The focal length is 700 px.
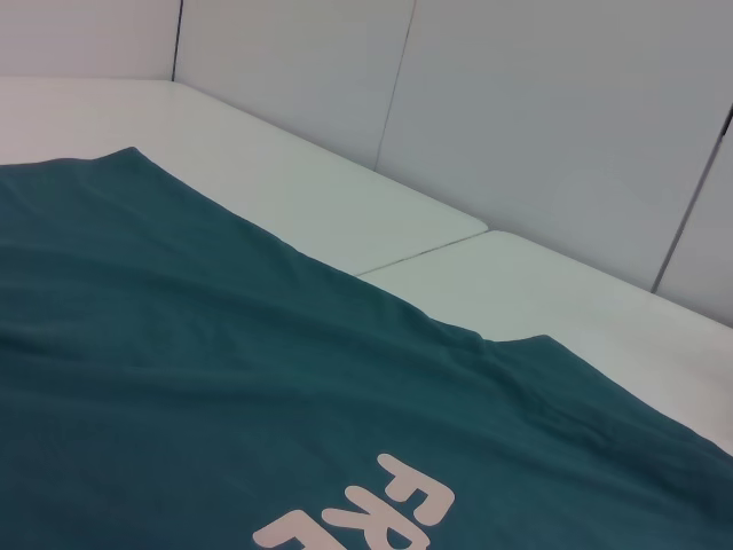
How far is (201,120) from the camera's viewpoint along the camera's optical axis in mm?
923

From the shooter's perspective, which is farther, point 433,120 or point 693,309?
point 433,120

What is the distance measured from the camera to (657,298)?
0.750 metres

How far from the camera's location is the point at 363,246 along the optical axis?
2.198ft

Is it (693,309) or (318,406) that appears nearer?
(318,406)

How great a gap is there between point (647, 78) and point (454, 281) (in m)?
0.305

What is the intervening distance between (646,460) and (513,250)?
1.191 feet

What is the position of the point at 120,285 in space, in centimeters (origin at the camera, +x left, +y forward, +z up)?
(16.3, 47.9, -0.5)

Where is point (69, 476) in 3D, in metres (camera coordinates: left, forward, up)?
(0.131, 0.319, -0.089)

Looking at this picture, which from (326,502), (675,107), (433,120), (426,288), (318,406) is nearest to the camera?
(326,502)

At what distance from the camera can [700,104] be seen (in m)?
0.707

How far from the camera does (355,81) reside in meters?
0.913

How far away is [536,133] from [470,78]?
10.4cm

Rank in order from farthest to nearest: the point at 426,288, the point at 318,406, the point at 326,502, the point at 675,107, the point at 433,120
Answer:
1. the point at 433,120
2. the point at 675,107
3. the point at 426,288
4. the point at 318,406
5. the point at 326,502

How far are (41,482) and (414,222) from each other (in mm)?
525

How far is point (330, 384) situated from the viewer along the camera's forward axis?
1.409ft

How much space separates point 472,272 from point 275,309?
254mm

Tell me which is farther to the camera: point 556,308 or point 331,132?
point 331,132

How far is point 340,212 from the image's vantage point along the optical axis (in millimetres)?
741

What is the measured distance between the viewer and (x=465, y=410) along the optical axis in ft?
1.458

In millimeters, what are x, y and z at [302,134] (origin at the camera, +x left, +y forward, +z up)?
(79, 979, 203)

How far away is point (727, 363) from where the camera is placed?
636mm

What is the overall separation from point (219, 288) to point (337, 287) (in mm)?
100
